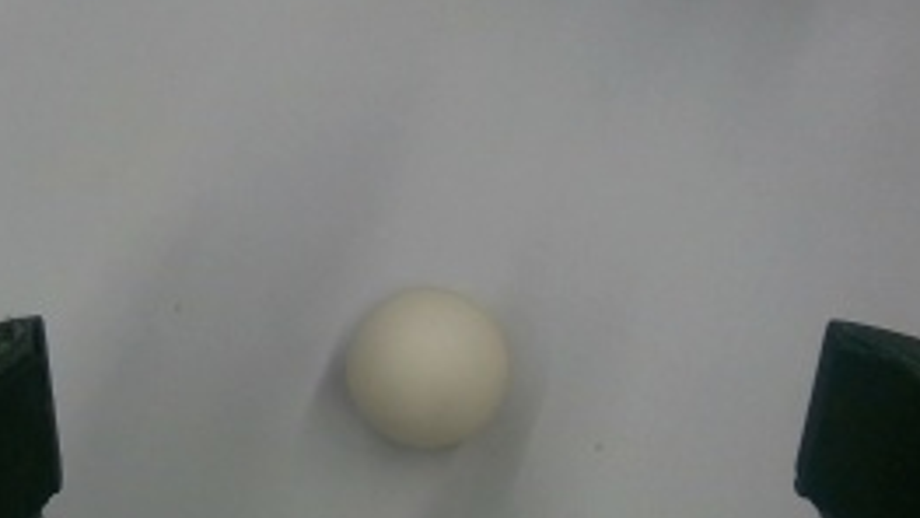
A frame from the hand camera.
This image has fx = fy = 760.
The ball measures 4.0 cm across.
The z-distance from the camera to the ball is 18.0 cm.
